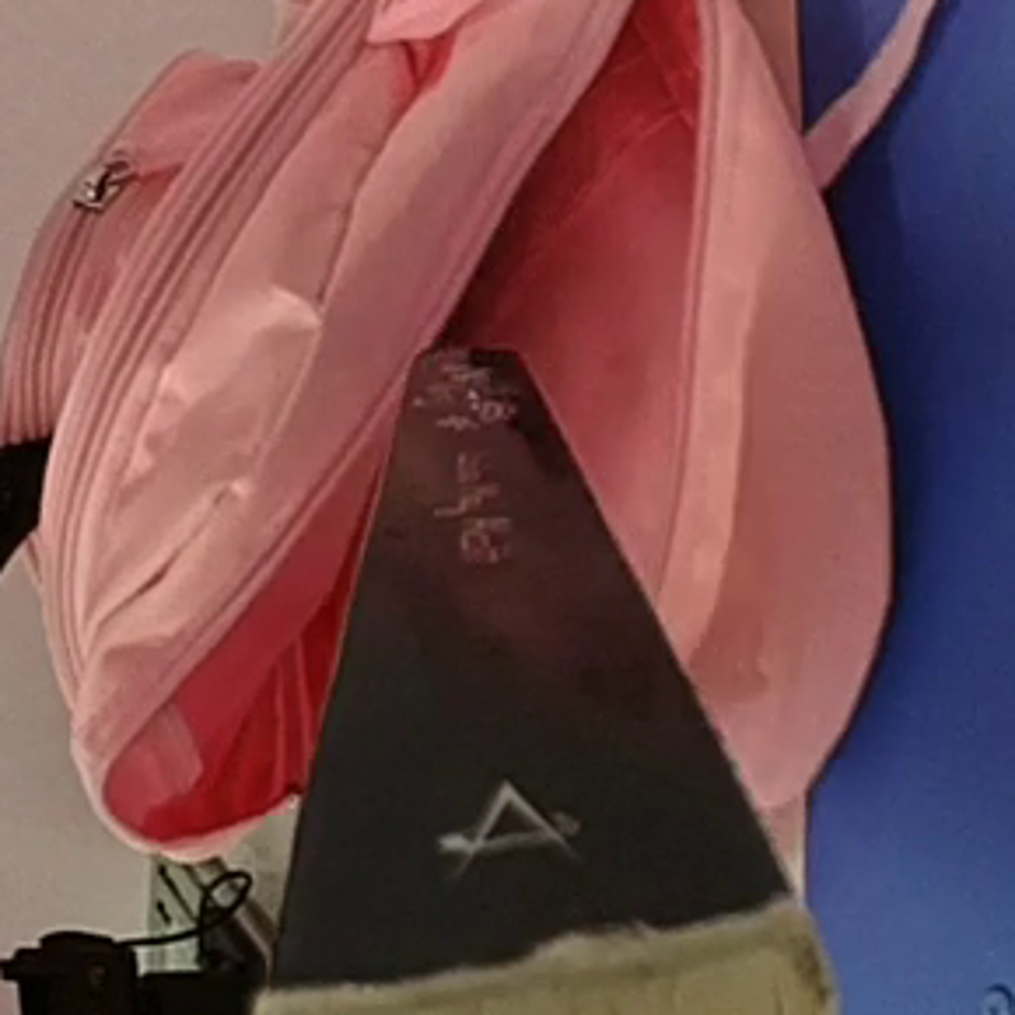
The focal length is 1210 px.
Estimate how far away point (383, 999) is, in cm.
4.8
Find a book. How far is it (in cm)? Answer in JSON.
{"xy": [502, 768], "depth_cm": 6.6}
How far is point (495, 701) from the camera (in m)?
0.074
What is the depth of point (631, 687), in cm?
7.5
